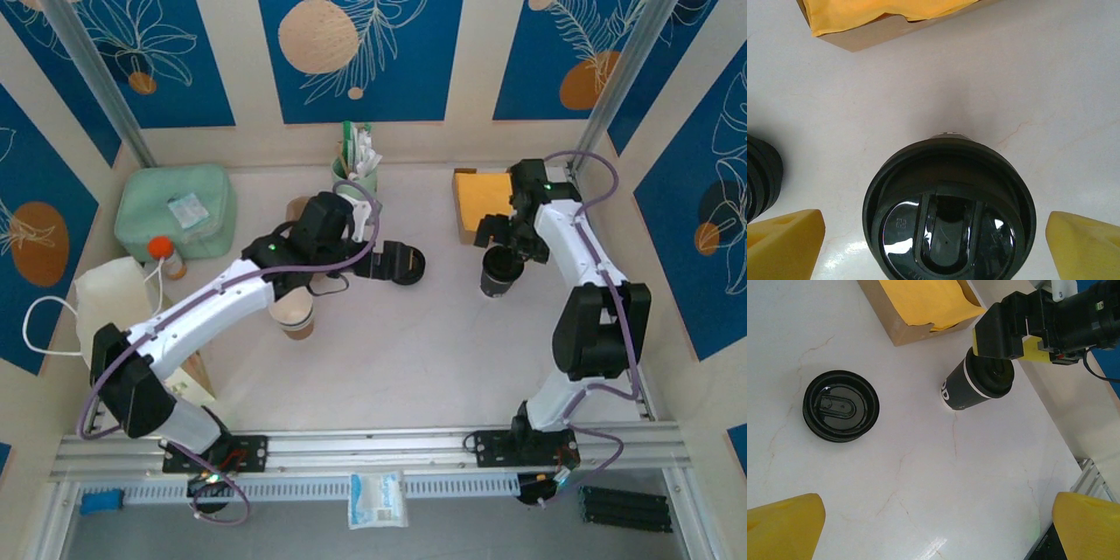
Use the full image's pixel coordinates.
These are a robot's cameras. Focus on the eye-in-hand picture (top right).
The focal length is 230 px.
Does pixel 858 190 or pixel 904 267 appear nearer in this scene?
pixel 904 267

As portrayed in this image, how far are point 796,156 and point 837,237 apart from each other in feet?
0.324

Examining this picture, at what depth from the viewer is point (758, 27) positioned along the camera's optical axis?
214mm

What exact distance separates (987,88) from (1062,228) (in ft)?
0.478

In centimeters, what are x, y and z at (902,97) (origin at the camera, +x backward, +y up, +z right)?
(-21.5, 4.0, -2.8)

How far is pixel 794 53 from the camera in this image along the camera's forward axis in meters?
0.216

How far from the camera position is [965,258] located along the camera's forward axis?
10.0 centimetres

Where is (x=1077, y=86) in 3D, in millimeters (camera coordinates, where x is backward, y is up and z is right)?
(-199, 47, 127)

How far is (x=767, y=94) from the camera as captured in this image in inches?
8.91

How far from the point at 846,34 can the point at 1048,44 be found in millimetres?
165

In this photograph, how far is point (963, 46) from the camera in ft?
0.661

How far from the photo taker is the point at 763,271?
0.208 feet

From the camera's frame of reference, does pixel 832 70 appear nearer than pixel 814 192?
Yes

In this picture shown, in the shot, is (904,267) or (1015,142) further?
(1015,142)

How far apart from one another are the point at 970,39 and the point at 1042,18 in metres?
0.062

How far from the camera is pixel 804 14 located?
15.4 cm

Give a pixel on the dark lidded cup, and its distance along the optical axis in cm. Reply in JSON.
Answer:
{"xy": [948, 224], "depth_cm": 9.6}

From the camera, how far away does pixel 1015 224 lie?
0.095m
